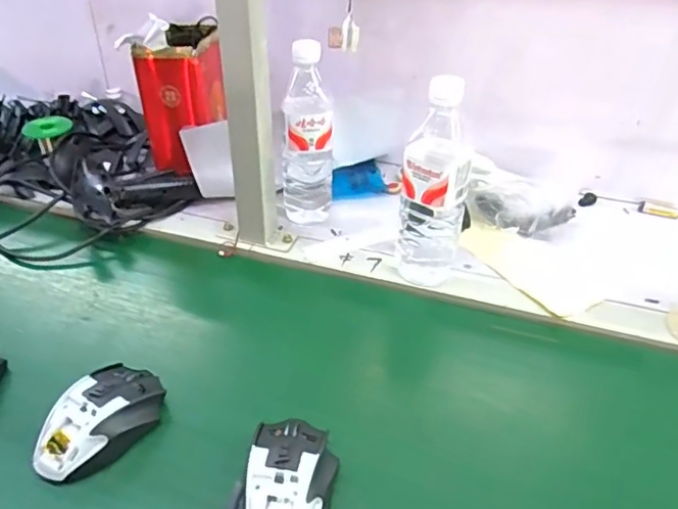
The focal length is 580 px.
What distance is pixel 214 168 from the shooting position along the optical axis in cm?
76.2

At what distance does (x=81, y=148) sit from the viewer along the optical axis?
83.9cm

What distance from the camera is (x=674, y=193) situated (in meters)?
0.805

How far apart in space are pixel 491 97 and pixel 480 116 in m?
0.028

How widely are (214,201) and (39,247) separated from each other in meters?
0.233

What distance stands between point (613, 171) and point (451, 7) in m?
0.314

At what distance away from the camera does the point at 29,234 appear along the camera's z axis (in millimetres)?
724

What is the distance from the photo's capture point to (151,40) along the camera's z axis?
0.699 meters

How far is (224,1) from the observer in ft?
1.806

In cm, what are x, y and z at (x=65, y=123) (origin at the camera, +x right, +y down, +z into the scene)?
(-40.5, -19.4, 83.8)

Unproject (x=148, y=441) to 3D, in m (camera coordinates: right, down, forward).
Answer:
(-0.166, 0.162, 0.496)

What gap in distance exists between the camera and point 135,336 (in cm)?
59.4

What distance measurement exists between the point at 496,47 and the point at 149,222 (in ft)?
1.695

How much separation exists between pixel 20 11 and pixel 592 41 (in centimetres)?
134.1

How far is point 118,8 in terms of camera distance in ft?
2.972

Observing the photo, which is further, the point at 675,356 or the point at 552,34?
the point at 552,34

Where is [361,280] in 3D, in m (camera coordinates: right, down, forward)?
(0.026, 0.031, 0.682)

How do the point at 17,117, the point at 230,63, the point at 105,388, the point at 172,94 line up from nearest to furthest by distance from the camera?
the point at 105,388, the point at 230,63, the point at 172,94, the point at 17,117

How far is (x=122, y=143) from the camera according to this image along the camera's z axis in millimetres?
899

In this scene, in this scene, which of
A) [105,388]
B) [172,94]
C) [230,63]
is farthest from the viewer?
[172,94]

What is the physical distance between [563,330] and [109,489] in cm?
46.2

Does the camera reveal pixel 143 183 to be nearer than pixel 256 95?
No

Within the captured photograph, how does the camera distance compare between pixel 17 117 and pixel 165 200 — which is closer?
pixel 165 200
